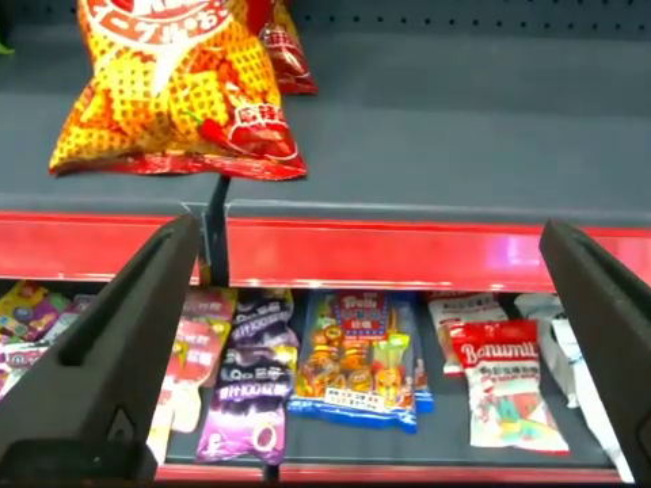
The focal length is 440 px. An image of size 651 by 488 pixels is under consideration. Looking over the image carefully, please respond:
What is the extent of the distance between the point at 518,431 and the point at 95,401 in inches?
19.33

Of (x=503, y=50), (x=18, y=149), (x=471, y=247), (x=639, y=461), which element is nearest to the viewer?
(x=639, y=461)

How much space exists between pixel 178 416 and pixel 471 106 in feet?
1.371

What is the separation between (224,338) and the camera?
53.6 cm

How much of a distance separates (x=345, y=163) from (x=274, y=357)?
33.0cm

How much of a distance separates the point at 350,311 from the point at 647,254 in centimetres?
35.7

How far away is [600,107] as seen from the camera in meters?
0.303

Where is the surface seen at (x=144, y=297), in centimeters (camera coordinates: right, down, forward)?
(-3.7, 1.1, 9.2)

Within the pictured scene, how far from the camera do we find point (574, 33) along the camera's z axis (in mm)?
390

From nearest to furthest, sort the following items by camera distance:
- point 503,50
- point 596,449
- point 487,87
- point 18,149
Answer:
1. point 18,149
2. point 487,87
3. point 503,50
4. point 596,449

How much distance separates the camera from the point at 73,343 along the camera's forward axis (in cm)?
8.1

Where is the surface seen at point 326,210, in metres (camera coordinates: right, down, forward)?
(0.001, -0.016, 0.218)

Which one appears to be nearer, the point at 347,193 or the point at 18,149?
the point at 347,193

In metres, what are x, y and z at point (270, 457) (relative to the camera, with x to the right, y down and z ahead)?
(-0.055, 0.216, 0.451)

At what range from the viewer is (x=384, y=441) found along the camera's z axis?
0.460 meters

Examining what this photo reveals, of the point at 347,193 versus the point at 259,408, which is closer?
the point at 347,193

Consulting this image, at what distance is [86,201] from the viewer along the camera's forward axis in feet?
0.747

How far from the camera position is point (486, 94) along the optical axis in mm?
314

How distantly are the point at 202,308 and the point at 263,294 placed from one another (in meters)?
0.078

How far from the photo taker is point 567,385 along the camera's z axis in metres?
0.487

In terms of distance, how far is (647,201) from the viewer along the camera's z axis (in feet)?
0.738

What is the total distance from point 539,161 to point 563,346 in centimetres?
31.9

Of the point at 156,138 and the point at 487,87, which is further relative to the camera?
the point at 487,87
